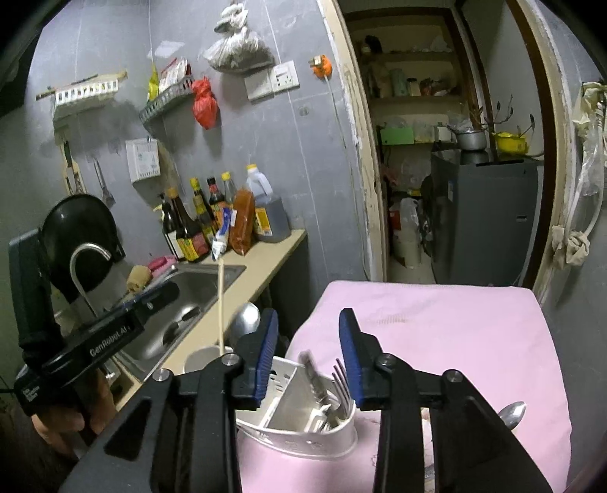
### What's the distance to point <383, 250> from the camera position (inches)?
approx. 30.4 in

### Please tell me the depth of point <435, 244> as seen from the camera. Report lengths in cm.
approx. 142.5 cm

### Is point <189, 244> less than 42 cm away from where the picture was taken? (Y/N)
N

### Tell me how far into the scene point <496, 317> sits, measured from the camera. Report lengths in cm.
approx. 30.1 cm

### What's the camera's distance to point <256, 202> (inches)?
approx. 27.3 in

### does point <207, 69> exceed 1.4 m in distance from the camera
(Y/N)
N

